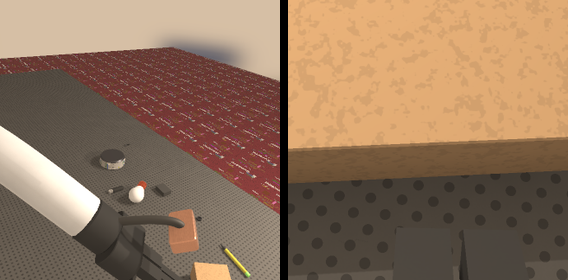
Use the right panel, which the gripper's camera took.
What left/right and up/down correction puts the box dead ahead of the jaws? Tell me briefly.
Roughly 1.3 cm left and 1.3 cm up.
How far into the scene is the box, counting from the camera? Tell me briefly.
Roughly 17.6 cm.
